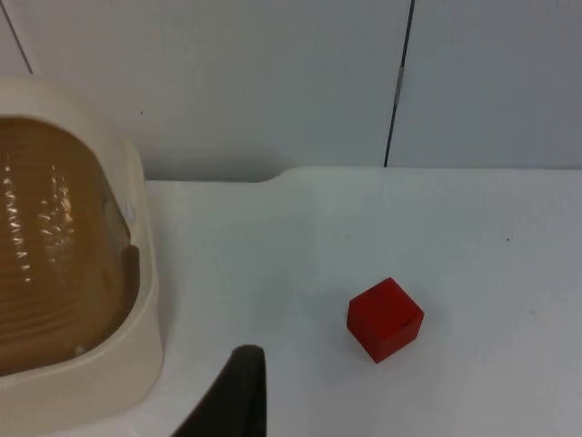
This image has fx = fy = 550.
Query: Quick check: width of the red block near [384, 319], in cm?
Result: ~6.8 cm
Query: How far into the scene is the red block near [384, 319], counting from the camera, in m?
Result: ~0.511 m
